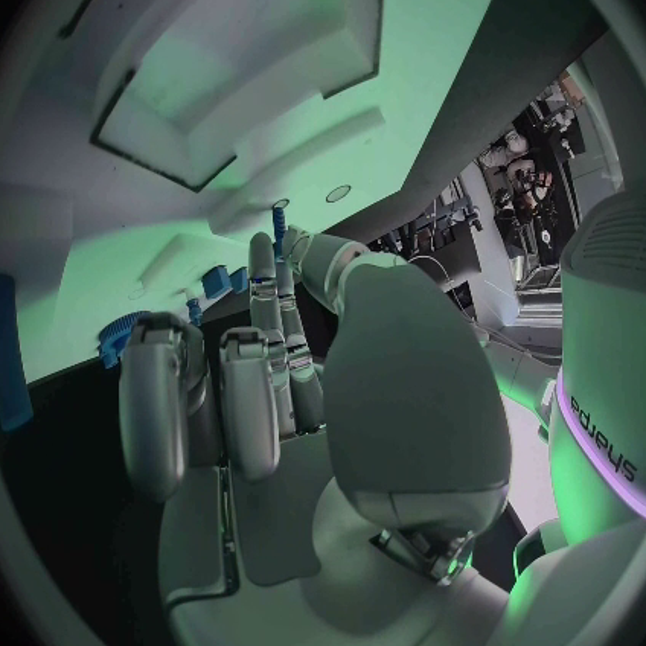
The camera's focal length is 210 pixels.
Which is further off, point (x=241, y=241) or point (x=246, y=180)?

Point (x=241, y=241).

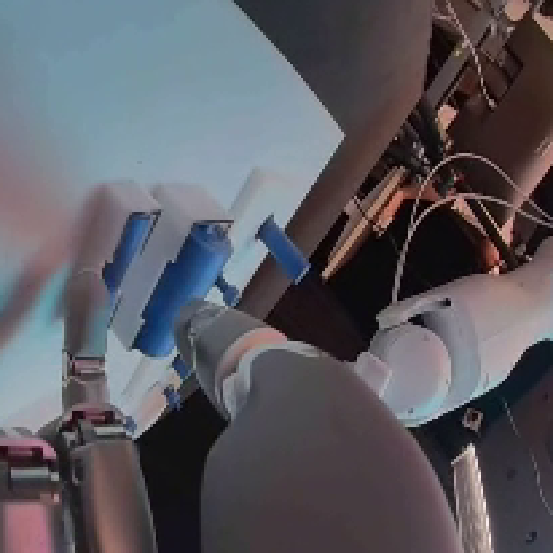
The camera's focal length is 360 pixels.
Which is further off, point (x=157, y=302) or point (x=183, y=100)?

Point (x=157, y=302).

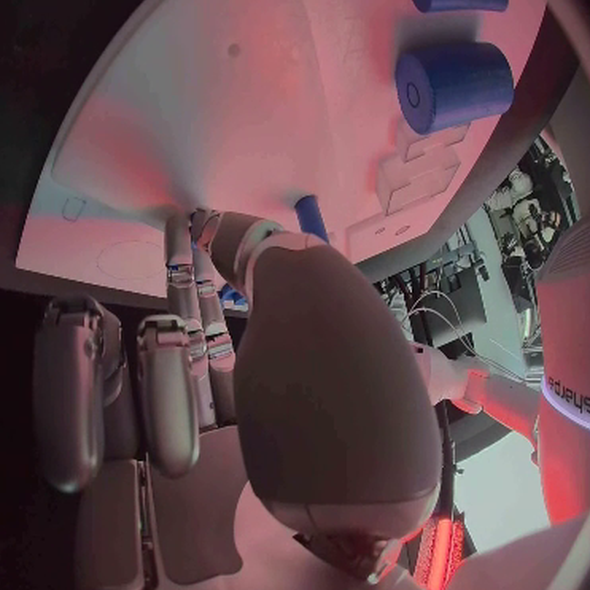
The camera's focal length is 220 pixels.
Which is further off, point (x=420, y=275) or point (x=120, y=210)?

Point (x=420, y=275).

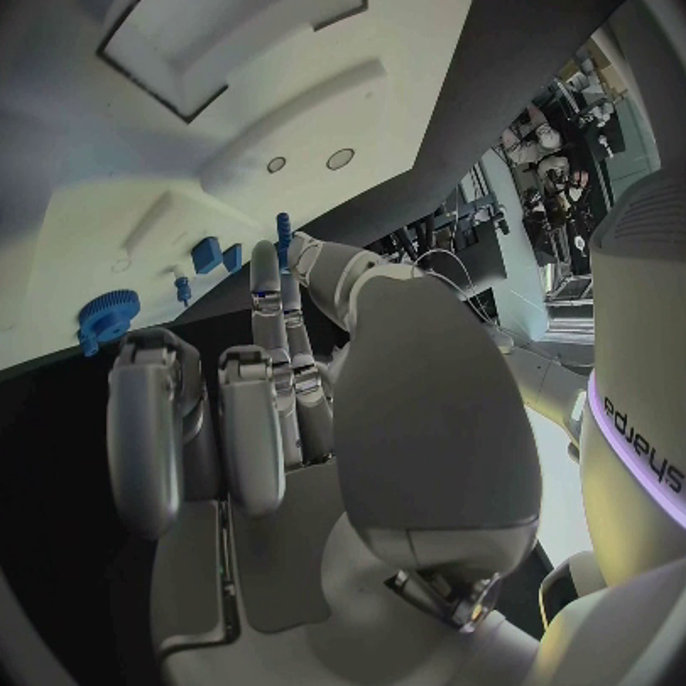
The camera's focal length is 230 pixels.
Which is further off, point (x=485, y=230) or point (x=306, y=151)?

Point (x=485, y=230).

